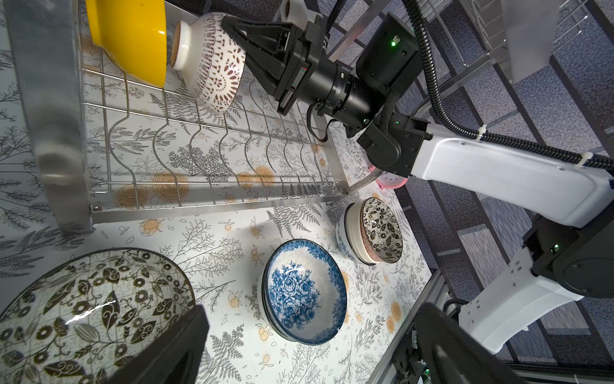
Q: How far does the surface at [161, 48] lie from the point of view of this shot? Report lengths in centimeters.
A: 22.4 centimeters, roughly.
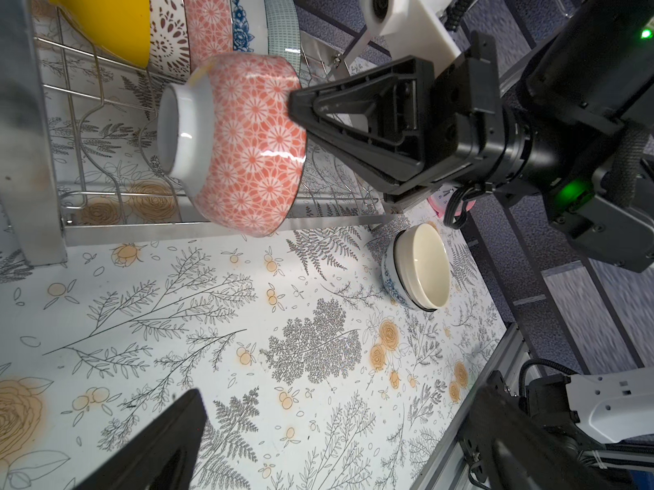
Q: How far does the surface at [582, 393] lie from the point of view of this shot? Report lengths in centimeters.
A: 34.9 centimeters, roughly.
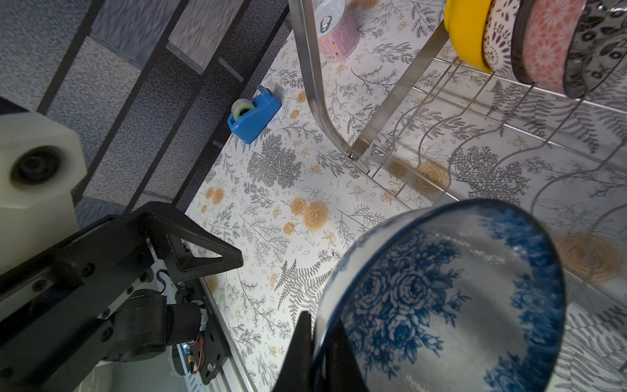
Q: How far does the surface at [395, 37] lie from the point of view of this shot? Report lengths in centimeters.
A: 36.9 centimeters, roughly.
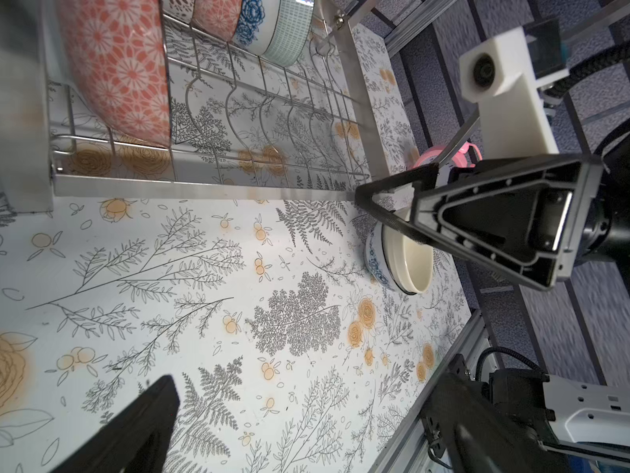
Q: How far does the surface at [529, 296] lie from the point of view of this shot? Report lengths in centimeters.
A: 65.7 centimeters, roughly.
